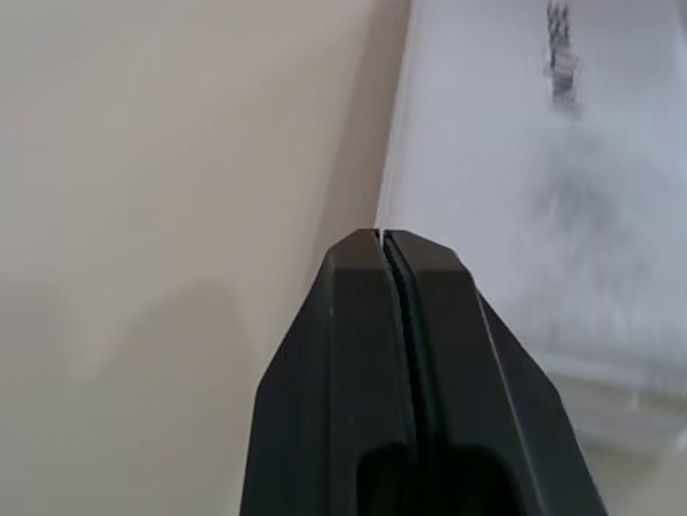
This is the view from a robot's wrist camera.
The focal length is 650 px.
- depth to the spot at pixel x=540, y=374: 6.8 cm
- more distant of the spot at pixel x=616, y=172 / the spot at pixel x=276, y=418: the spot at pixel x=616, y=172
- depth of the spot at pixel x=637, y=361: 11.6 cm
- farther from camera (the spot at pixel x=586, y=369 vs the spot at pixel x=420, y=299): the spot at pixel x=586, y=369
